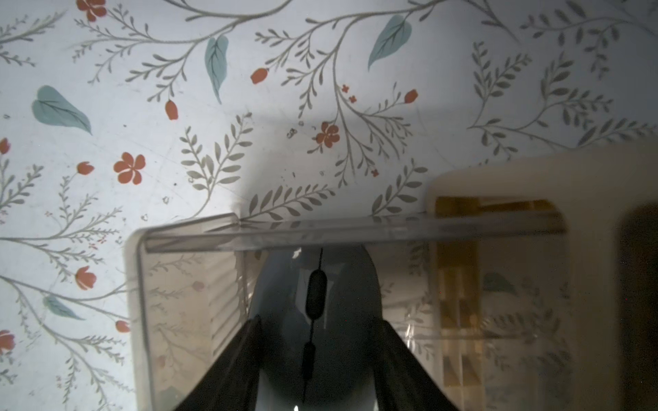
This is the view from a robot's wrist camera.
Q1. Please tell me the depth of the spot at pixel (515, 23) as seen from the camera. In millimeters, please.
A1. 129 millimeters

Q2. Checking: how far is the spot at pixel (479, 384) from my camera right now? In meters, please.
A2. 0.134 meters

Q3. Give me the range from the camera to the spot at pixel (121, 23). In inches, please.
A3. 4.7 inches

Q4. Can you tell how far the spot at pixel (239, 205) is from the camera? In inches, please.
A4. 4.9 inches

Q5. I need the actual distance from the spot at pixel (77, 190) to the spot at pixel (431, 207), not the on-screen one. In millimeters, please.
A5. 191 millimeters

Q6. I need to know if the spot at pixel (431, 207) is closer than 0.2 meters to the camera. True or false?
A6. true

